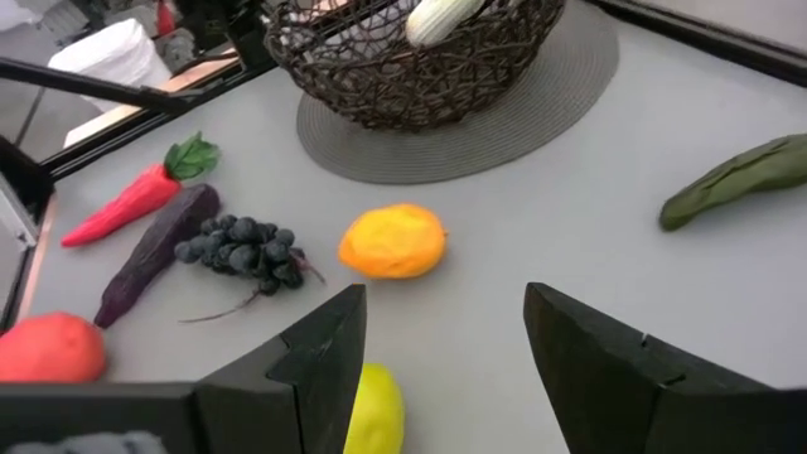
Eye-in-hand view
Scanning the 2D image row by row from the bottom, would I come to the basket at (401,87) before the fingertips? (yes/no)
No.
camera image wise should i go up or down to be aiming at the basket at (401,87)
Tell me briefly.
That's a move up.
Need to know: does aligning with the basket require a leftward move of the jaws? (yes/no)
yes
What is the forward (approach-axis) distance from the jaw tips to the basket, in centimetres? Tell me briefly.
Still 25.5 cm.
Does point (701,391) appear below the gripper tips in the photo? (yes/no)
Yes.
